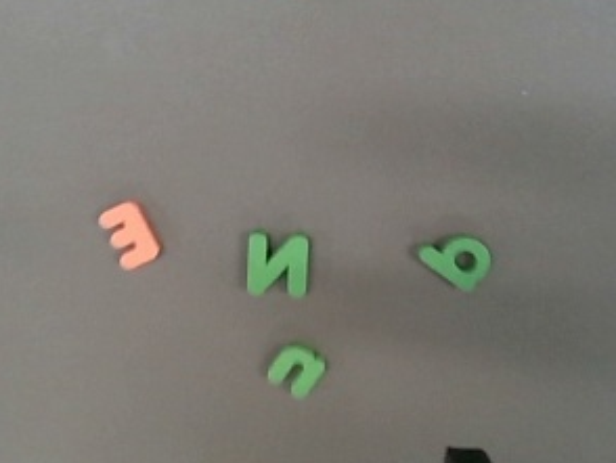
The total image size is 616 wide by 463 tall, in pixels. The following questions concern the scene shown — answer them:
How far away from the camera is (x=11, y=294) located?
0.419 m

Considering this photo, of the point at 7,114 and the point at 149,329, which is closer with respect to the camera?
the point at 7,114

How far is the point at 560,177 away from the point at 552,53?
0.061 meters

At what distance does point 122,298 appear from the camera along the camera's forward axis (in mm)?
420

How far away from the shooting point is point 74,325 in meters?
0.423

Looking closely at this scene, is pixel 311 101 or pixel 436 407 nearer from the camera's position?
pixel 311 101

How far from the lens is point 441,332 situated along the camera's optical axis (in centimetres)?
42.7

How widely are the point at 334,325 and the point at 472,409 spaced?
0.284ft

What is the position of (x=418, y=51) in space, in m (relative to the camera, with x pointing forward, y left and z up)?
(0.389, -0.052, 0.087)

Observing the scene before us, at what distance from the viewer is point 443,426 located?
441mm

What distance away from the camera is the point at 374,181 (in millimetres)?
405

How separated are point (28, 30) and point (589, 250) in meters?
0.299

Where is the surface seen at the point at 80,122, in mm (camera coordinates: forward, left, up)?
(395, 113, 54)

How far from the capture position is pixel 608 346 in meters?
0.431

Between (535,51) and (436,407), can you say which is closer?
(535,51)

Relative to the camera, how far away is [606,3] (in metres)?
0.384

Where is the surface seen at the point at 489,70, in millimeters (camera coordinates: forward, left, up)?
(392, -86, 78)

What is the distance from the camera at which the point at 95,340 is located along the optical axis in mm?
426

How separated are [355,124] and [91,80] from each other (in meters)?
0.131

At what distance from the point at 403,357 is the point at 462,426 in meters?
0.051

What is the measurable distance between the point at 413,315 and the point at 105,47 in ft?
0.674
